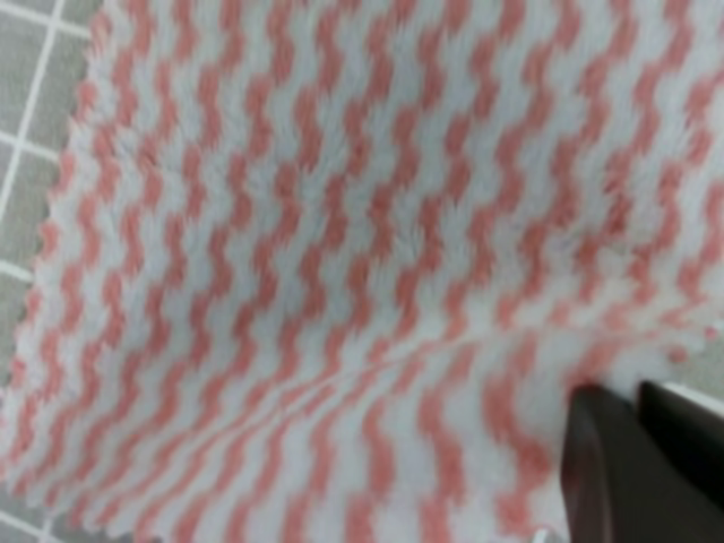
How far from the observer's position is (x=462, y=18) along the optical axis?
169mm

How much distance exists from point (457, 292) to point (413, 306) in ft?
0.038

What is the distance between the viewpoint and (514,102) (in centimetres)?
16.7

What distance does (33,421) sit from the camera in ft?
0.642

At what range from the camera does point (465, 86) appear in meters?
0.168

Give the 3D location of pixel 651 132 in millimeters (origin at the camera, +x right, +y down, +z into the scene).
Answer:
(70, -37, 162)

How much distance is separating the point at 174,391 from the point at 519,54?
12.4cm

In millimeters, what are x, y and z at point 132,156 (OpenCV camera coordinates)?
(-58, -36, 185)

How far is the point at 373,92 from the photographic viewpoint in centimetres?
17.2

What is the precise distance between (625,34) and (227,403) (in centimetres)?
13.4

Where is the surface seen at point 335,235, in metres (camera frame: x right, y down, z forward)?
(-0.004, -0.014, 0.177)

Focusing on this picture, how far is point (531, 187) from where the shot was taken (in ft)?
0.550

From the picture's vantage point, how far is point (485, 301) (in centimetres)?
16.7

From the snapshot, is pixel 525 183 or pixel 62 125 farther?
pixel 62 125

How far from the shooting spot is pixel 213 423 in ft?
0.605

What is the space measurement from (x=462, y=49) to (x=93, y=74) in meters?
0.113

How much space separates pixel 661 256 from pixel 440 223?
0.170 ft

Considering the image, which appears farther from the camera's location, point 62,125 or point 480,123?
point 62,125

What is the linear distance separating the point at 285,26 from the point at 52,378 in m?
0.115

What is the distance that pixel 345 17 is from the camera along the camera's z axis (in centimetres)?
17.4

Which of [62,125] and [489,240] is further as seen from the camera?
[62,125]
